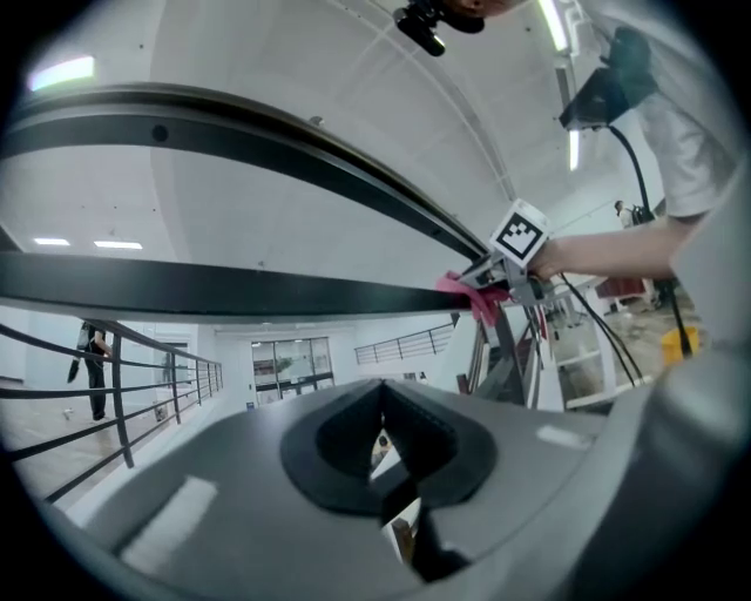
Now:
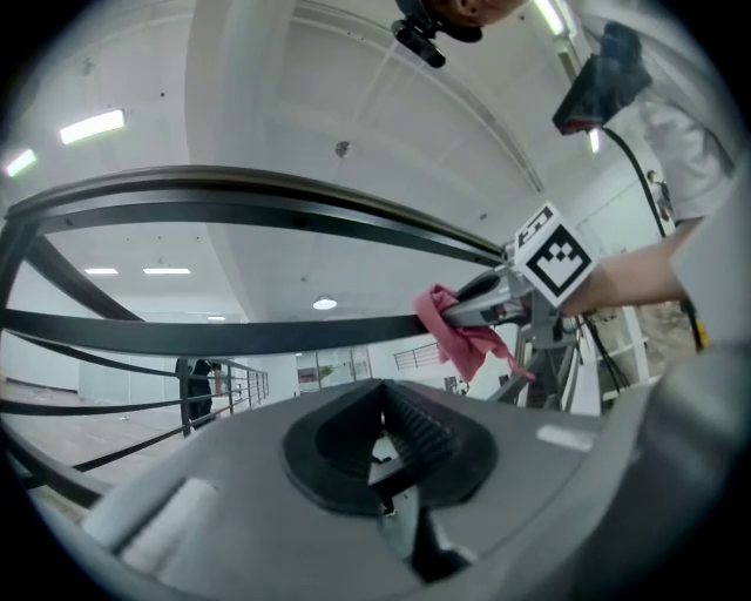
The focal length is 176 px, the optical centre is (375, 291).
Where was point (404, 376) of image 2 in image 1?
[365, 371]
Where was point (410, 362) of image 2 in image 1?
[370, 357]
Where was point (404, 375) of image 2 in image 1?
[365, 370]
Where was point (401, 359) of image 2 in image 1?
[362, 354]
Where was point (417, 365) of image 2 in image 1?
[377, 360]
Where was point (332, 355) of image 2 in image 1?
[292, 346]
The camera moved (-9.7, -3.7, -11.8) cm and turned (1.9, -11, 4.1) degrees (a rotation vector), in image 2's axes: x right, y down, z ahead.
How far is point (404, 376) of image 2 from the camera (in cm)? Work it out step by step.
In image 1: (365, 371)
Lens distortion: small
Without the rotation = (365, 371) rotated by (-1.9, 11, -4.1) degrees = (405, 378)
Disparity in y = 378 - 376 = 2 px, too small to triangulate
Depth by eye ≈ 708.4 cm
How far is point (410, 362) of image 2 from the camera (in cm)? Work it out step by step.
In image 1: (370, 357)
Lens distortion: small
Without the rotation = (370, 357) rotated by (-1.9, 11, -4.1) degrees = (409, 364)
Disparity in y = 364 - 362 = 2 px, too small to triangulate
Depth by eye ≈ 695.0 cm
